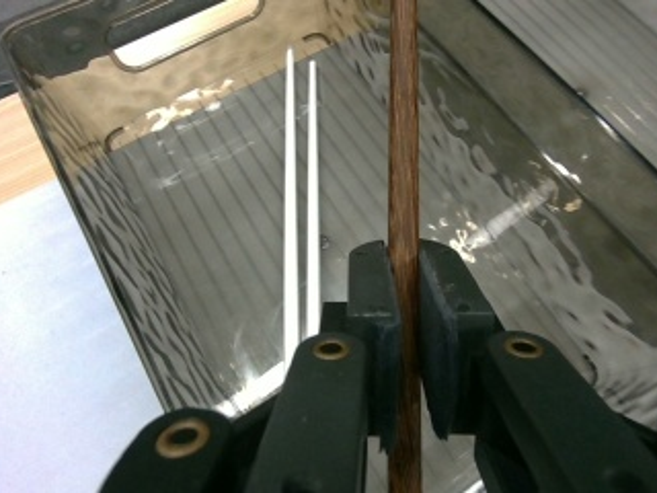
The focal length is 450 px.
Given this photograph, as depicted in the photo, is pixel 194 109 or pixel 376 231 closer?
pixel 376 231

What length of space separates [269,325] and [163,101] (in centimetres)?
15.0

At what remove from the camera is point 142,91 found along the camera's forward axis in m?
0.258

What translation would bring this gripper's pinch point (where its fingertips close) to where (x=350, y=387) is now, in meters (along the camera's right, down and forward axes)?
(-0.015, 0.012, -0.050)

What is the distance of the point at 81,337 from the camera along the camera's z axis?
0.220 metres

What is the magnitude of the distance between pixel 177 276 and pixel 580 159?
19.3cm

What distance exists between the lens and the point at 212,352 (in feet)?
0.692

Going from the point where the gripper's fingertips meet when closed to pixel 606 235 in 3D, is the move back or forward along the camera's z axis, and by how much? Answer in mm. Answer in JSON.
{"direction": "forward", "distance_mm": 37}

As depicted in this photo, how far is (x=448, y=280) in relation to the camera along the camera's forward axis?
0.086m

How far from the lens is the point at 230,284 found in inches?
8.79

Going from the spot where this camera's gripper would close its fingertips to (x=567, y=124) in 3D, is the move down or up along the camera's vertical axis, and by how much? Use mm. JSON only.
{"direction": "up", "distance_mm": 57}

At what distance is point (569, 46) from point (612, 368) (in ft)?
0.648

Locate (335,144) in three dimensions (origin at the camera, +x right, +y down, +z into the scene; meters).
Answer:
(0.004, -0.057, 0.249)

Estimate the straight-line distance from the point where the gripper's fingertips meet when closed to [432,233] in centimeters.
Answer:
11.9

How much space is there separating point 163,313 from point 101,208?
0.050m

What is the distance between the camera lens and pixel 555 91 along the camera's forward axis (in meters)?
0.171

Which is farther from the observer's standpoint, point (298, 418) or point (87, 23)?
point (87, 23)

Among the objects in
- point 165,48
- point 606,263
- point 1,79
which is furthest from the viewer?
point 1,79

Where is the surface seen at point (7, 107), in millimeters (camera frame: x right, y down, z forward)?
(-204, -88, 298)

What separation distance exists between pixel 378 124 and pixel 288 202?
2.76 inches

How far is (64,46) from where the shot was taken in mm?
215

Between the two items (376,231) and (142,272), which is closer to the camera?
(142,272)

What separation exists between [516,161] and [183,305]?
0.171m

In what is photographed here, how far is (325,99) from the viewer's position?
261 millimetres

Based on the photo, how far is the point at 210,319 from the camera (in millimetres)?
217

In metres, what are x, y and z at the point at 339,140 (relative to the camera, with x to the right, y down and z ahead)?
(0.007, -0.059, 0.250)

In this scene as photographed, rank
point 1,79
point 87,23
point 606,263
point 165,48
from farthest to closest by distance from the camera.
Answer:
point 1,79 > point 165,48 > point 87,23 > point 606,263
